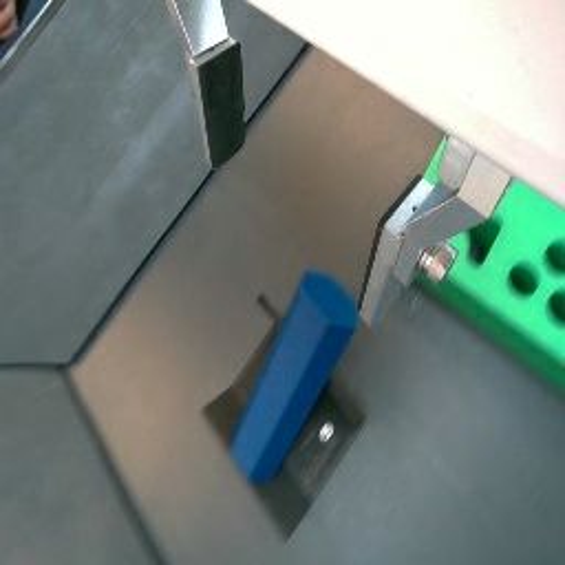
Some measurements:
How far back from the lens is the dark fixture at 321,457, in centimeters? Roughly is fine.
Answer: 33
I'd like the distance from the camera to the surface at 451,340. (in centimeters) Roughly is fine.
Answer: 33
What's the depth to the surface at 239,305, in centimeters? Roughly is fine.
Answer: 40
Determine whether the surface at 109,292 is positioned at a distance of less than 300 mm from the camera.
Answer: nope
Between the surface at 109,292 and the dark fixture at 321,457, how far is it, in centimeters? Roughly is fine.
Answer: 29
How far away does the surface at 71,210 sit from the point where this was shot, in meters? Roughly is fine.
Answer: 0.40
